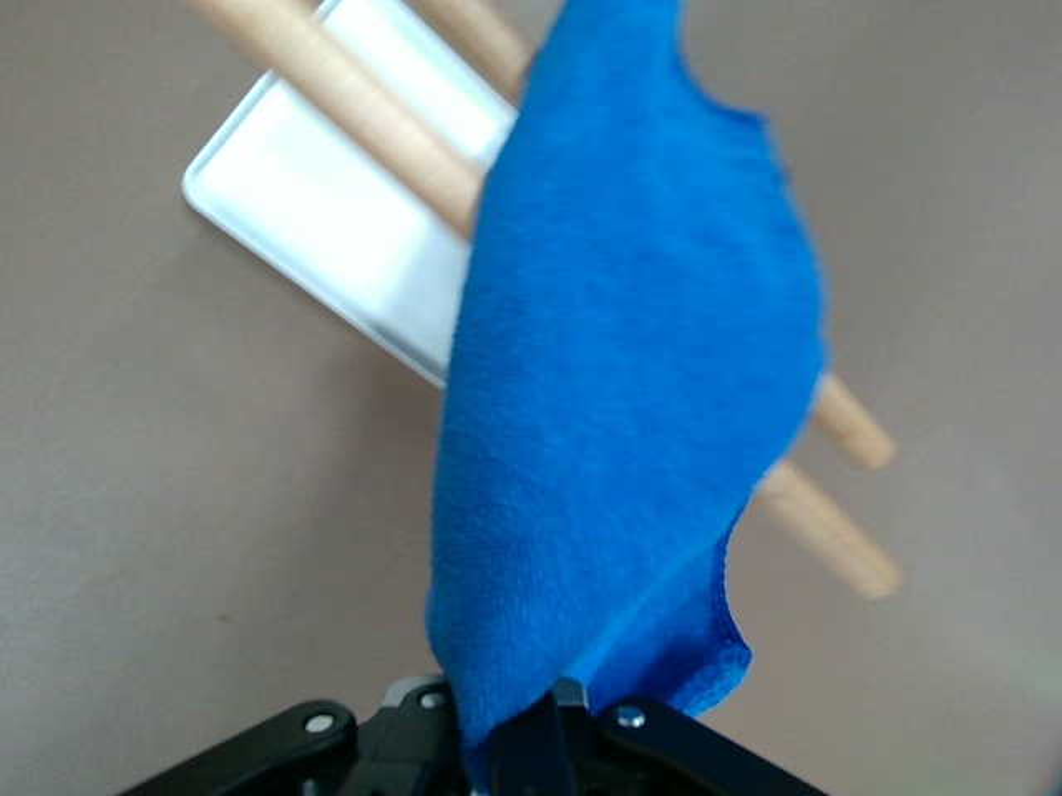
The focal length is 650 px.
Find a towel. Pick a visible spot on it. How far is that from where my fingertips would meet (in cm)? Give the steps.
Where the fingertips would meet: at (495, 648), depth ~ 16.4 cm
Towel: at (636, 365), depth ~ 13.3 cm
Ahead = object depth - fingertip depth = 13.3 - 16.4 = -3.1 cm
Right of the fingertips ~ 3.1 cm
Down from the fingertips ~ -7.0 cm
Total distance = sqrt(ahead**2 + right**2 + down**2) = sqrt((-3.1)**2 + 3.1**2 + (-7.0)**2) = 8.3 cm
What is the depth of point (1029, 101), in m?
0.354
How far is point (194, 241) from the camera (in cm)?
23.3
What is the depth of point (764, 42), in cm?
29.7
